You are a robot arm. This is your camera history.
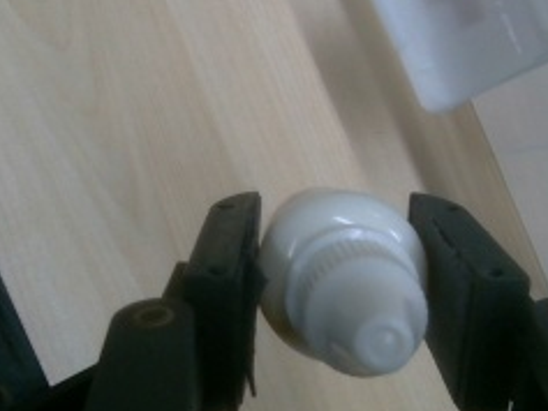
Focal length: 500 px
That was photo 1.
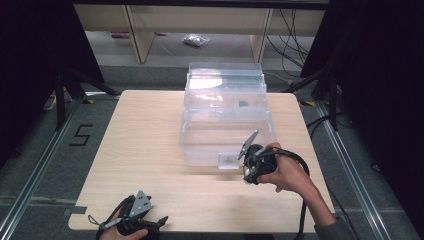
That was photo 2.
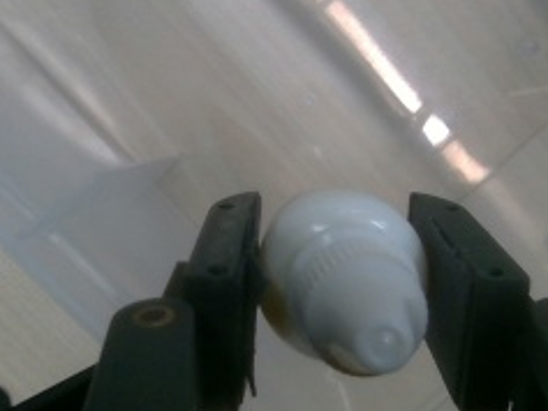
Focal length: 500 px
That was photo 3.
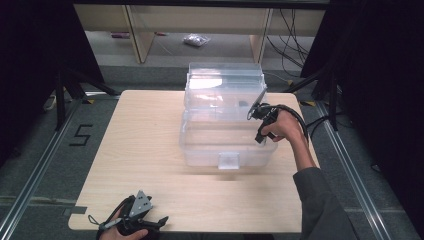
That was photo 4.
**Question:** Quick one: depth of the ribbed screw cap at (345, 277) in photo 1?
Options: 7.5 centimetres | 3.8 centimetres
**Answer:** 7.5 centimetres

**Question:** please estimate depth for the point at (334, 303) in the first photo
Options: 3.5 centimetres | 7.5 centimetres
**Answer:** 7.5 centimetres

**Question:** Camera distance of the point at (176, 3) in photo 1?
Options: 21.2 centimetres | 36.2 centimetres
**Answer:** 21.2 centimetres

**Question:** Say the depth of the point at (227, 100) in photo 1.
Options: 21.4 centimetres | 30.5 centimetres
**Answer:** 21.4 centimetres

